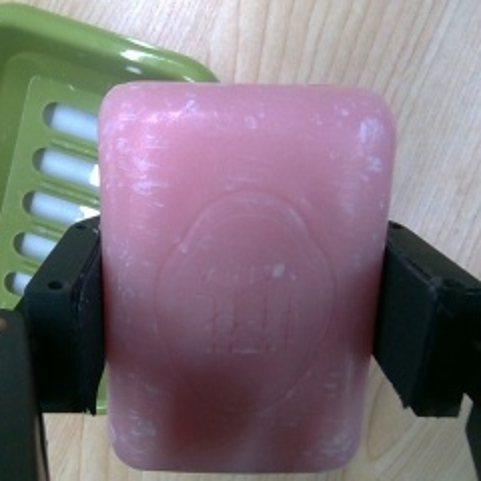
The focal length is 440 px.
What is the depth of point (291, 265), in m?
0.074
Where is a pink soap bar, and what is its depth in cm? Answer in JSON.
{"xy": [245, 167], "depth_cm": 7.0}
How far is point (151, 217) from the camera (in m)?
0.073
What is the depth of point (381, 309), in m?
0.082
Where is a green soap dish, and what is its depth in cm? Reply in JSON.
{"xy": [37, 65], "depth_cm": 15.4}
